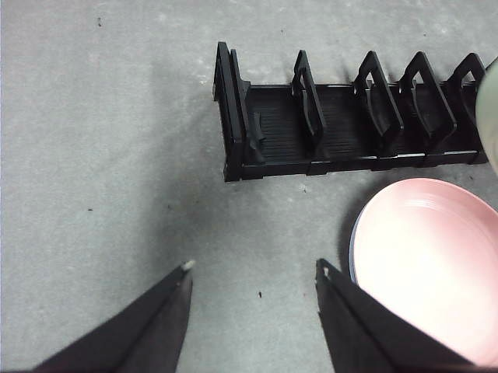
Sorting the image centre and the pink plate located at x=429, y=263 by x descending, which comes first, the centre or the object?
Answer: the object
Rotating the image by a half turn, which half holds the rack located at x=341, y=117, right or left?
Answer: left
